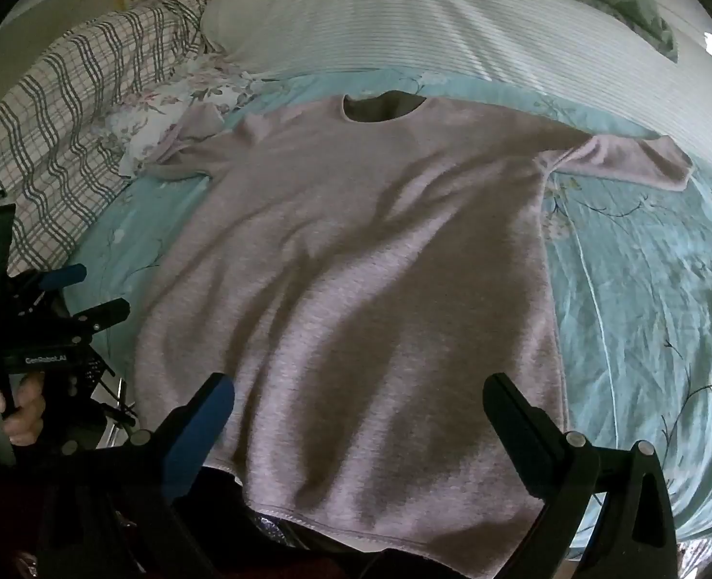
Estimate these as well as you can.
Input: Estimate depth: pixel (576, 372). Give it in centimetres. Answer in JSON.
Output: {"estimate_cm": 14.6}
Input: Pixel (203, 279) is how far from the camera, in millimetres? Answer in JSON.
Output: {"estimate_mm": 273}
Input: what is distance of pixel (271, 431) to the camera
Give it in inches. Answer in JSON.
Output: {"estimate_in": 7.5}
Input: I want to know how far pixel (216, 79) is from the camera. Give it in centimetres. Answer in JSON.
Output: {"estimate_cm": 57.5}
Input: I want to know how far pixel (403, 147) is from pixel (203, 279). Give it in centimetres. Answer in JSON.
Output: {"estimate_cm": 29.6}
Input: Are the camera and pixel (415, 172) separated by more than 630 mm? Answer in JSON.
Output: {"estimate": false}
